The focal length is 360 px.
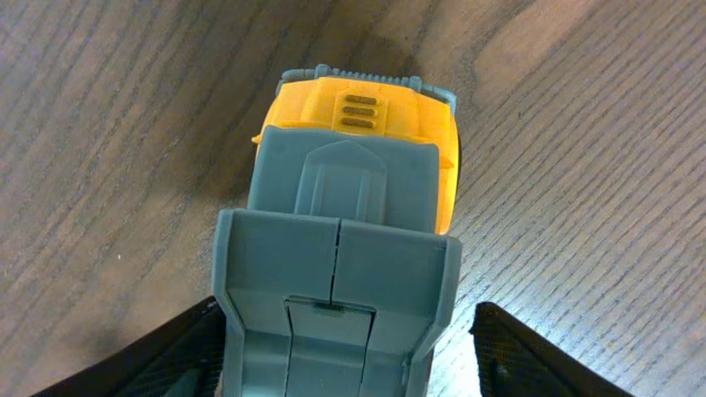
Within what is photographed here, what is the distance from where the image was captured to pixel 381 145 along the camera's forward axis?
0.071 metres

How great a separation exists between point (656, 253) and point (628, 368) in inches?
1.87

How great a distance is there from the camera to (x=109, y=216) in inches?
5.77

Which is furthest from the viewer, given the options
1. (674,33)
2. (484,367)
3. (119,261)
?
(119,261)

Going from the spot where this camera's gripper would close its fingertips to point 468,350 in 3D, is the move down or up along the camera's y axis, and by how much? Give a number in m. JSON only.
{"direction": "down", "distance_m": 0.027}

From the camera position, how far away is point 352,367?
0.077 m

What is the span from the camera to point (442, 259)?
0.210 ft

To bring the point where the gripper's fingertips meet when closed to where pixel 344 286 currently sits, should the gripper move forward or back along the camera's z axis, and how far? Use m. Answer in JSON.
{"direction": "back", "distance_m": 0.029}

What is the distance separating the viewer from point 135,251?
14.8 cm

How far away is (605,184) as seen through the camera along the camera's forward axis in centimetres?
13.2

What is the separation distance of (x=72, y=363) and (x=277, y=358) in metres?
0.138

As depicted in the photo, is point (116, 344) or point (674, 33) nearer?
point (674, 33)

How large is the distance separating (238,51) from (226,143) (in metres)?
0.035

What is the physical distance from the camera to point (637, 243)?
134 millimetres

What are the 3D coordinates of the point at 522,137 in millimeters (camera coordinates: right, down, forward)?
(64, -22, 132)

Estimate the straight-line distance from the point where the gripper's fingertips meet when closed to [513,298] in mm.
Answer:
78

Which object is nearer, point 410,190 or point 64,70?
point 410,190

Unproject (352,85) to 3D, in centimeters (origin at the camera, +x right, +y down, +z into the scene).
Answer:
(0.1, -2.7, 8.6)

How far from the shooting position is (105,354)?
155mm

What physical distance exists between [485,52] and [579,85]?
36mm

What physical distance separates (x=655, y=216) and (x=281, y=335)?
14.2 centimetres

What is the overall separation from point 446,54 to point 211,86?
0.293 feet

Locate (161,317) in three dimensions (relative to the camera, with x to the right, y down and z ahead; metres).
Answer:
(-0.080, 0.051, 0.151)

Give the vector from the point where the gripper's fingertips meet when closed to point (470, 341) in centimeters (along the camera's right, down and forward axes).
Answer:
(4.9, 2.3, 4.8)

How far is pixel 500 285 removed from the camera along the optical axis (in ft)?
0.457

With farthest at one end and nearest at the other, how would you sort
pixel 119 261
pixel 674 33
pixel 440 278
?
pixel 119 261, pixel 674 33, pixel 440 278

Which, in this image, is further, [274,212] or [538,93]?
[538,93]
